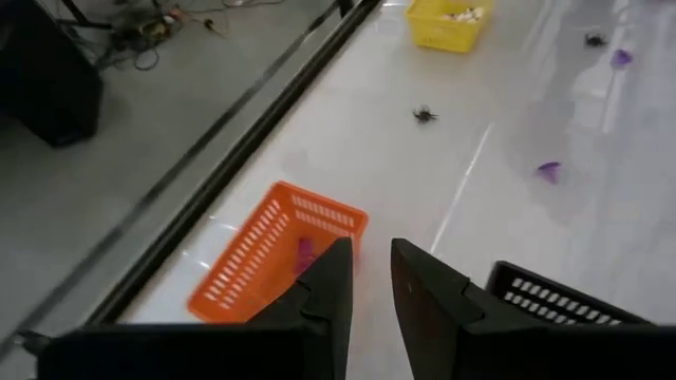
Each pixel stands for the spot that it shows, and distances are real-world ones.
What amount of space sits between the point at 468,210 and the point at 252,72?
2.04 metres

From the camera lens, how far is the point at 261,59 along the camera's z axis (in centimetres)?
220.0

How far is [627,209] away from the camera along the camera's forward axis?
0.34 metres

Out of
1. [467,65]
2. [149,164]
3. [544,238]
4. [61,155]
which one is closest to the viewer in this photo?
[544,238]

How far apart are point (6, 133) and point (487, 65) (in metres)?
2.96

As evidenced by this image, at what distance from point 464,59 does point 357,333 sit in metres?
0.42

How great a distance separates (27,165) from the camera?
2.00 meters

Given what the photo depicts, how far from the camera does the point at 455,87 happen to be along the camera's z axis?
48.2 centimetres

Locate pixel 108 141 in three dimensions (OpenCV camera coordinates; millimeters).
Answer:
(-1369, -303, 1996)

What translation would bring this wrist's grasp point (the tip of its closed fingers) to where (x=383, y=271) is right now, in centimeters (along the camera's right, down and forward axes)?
(3.4, 6.1, 24.0)

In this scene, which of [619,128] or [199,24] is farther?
[199,24]

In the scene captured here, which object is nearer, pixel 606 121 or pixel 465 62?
pixel 606 121

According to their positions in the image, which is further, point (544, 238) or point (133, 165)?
point (133, 165)

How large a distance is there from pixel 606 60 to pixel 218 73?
217.2 centimetres

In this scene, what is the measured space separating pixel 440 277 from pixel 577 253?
0.32 m

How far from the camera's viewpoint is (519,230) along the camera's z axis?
348mm

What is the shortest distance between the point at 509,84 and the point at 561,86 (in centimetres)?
6.3

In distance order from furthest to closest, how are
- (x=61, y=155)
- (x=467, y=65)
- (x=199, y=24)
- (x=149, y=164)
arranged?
1. (x=199, y=24)
2. (x=61, y=155)
3. (x=149, y=164)
4. (x=467, y=65)

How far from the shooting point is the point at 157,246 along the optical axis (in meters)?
0.40

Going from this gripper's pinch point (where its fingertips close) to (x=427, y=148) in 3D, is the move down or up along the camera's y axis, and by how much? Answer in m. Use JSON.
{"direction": "up", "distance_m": 0.076}

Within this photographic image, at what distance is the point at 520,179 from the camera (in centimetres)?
38.1

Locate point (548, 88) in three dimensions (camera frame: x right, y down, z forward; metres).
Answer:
(0.276, -0.140, 0.450)

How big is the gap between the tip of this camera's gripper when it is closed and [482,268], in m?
0.26

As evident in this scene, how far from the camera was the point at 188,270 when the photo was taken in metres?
0.39

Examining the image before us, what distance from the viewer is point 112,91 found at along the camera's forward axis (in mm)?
2303

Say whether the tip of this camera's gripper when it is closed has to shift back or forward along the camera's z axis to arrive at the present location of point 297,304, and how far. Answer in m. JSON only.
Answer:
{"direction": "back", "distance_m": 0.045}

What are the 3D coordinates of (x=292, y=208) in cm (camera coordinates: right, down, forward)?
(-5.5, 1.7, 38.4)
